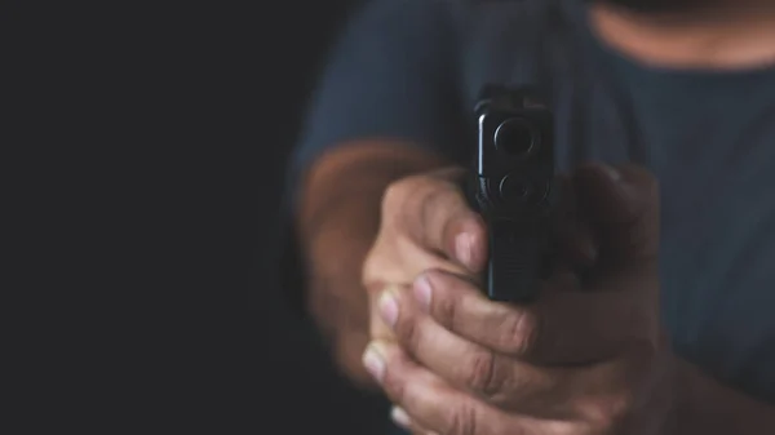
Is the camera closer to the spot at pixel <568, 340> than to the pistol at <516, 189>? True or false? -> false
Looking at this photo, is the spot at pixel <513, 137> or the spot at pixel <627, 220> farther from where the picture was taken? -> the spot at pixel <627, 220>
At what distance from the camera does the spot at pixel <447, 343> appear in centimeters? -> around 60.3 centimetres
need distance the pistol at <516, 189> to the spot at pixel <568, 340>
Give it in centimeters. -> around 11.7 centimetres
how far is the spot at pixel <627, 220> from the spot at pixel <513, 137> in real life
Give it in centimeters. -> around 12.1 centimetres
